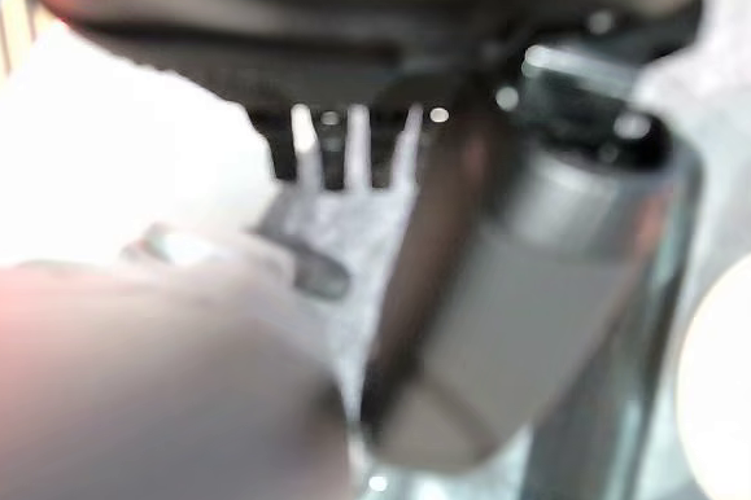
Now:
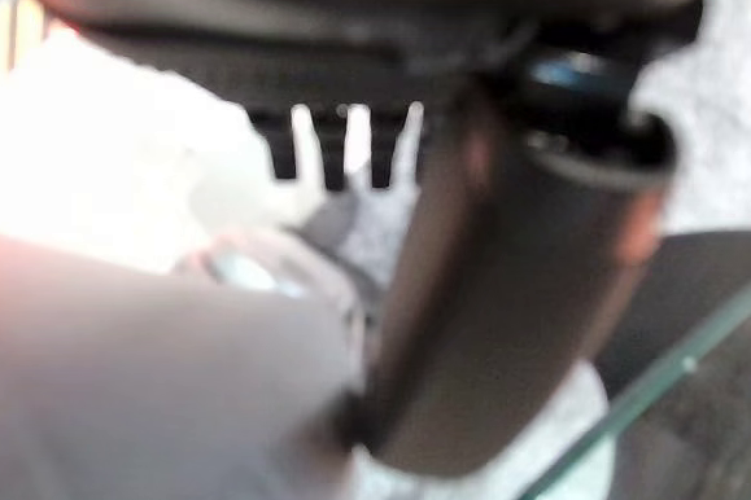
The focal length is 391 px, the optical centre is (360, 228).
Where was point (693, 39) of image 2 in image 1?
on the gripper
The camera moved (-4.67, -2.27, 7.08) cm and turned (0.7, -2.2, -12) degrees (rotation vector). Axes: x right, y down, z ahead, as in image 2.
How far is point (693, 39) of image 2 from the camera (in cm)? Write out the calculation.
Same point in image 1: it moves with the camera, so can't triangulate
Depth ≈ 4.5 cm
